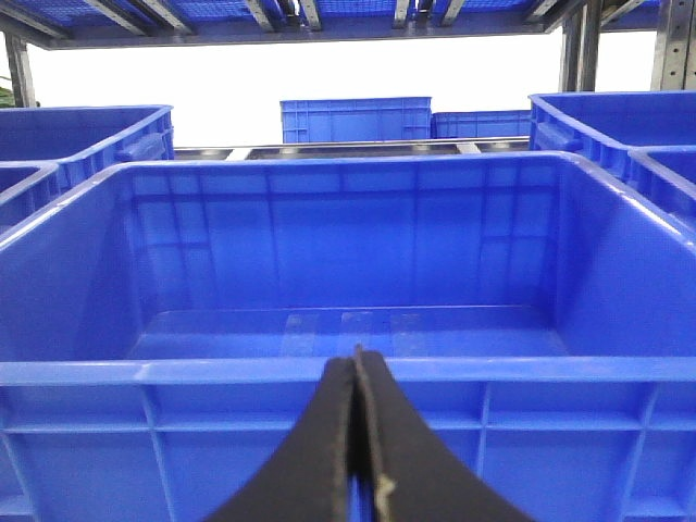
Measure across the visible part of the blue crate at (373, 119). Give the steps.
True size ~ 42.3 cm
Opposite edges: (283, 122), (430, 118)
Size in the image = sqrt((430 - 283)**2 + (122 - 118)**2) = 147 px
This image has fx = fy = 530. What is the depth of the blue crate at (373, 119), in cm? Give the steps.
Distance from the camera = focal length * true size / size in the image = 530 * 42.3 / 147 = 152.5 cm
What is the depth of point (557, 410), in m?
0.219
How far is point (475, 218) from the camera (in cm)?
51.5
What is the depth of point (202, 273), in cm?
54.4
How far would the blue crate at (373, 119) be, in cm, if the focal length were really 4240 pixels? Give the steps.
Distance from the camera = focal length * true size / size in the image = 4240 * 42.3 / 147 = 1220.1 cm
